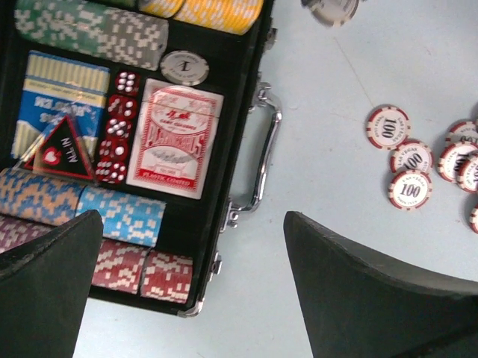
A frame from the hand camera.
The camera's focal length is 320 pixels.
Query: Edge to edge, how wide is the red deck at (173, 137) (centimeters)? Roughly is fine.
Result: 6 cm wide.
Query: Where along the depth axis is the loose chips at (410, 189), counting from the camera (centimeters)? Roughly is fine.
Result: It's about 30 cm away.
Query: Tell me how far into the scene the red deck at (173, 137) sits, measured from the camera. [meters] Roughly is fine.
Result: Its depth is about 0.27 m.
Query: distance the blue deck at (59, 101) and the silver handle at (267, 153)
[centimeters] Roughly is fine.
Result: They're about 18 cm apart.
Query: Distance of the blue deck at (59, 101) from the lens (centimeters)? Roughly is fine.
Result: Looks like 26 cm.
